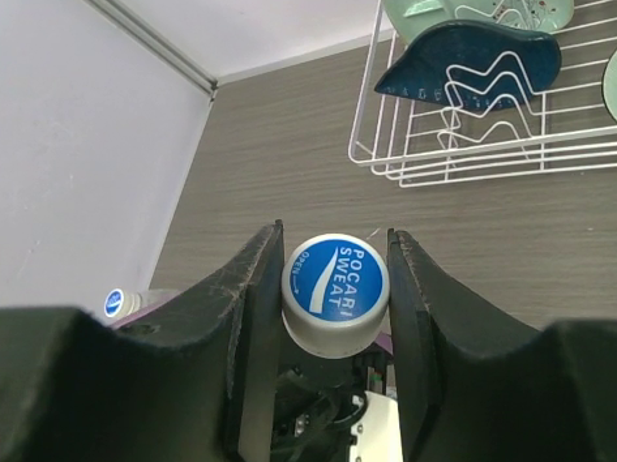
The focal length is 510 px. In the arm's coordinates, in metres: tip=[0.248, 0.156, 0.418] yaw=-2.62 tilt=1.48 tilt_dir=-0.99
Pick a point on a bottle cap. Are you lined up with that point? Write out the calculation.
Bottle cap: at (335, 278)
Spot straight below the gripper: (337, 242)
Error right in the image: about 0.006 m
Error up in the image: about -0.016 m
Image right, in the arm's axes = (cos(yaw), sin(yaw)) = (cos(-2.62), sin(-2.62)) = (-0.867, -0.498)
Image up, in the arm's axes = (-sin(yaw), cos(yaw)) = (0.498, -0.867)
Move = error right * image right + error up * image up = 0.006 * (-0.867, -0.498) + (-0.016) * (0.498, -0.867) = (-0.013, 0.011) m
Goal = tip + move = (0.248, 0.156) + (-0.013, 0.011) = (0.235, 0.167) m
Distance to move = sqrt((-0.013)^2 + 0.011^2) = 0.017 m
Lined up (within 0.02 m)? 0.017 < 0.02, so yes
